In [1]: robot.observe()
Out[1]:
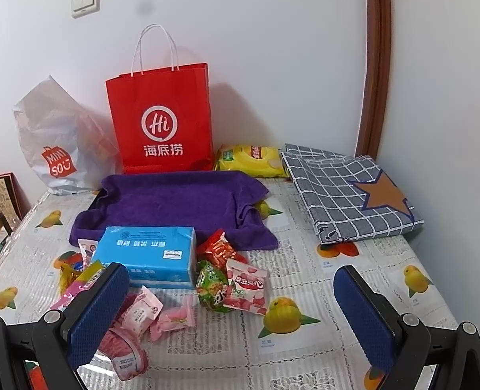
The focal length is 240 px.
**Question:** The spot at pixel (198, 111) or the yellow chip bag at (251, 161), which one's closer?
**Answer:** the spot at pixel (198, 111)

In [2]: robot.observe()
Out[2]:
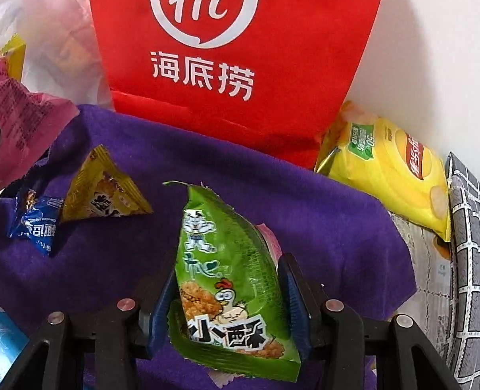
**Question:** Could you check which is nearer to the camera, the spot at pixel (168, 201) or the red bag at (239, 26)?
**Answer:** the red bag at (239, 26)

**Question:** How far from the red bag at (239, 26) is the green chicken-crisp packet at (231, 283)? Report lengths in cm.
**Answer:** approx. 14.9 centimetres

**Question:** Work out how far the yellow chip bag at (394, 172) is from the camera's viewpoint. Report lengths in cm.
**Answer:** approx. 20.1 centimetres

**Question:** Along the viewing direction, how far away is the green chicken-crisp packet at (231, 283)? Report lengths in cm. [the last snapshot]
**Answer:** approx. 8.1 centimetres

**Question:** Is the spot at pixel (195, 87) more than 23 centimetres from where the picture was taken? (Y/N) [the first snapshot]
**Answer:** Y

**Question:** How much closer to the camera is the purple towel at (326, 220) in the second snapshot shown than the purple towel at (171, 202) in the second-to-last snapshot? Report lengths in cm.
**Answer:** 31.3 centimetres

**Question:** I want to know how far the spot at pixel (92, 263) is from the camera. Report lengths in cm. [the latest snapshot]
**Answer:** approx. 16.1 centimetres

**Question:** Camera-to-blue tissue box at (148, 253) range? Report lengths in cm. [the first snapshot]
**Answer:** approx. 31.7 centimetres

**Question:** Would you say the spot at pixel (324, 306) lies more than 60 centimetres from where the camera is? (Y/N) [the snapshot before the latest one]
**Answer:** N

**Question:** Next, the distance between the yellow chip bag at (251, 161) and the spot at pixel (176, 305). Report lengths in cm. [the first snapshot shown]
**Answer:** approx. 38.5 centimetres

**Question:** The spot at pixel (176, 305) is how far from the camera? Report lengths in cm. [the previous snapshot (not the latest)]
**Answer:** approx. 31.3 centimetres

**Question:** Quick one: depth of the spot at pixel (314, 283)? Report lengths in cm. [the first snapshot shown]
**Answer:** approx. 34.2 centimetres

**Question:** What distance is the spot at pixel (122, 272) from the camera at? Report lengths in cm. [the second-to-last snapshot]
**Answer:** approx. 10.2 centimetres

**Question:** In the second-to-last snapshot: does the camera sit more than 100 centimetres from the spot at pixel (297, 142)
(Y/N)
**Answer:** N

